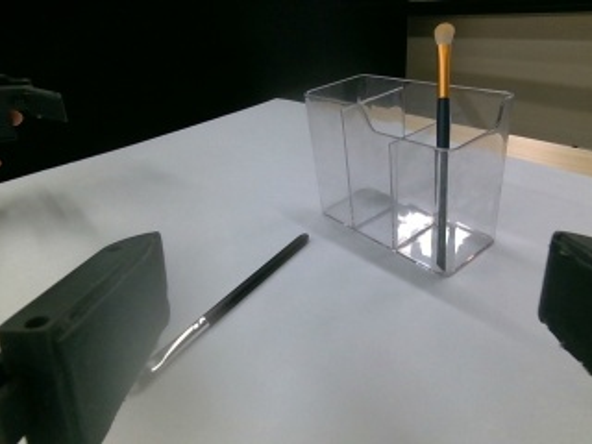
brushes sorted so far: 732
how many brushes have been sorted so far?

732 brushes

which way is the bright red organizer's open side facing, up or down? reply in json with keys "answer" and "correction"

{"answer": "up", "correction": "the organizer is clear, not bright red"}

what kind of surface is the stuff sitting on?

a plain white tabletop

Please tell me the depth of the gold ferrule at (444,76) as seen from the camera. Roughly is fine.

246mm or so.

What is the direct line distance between the gold ferrule at (444,76) and the surface at (141,161)? Roughly is fine.

Somewhere around 388mm.

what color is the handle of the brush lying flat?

black

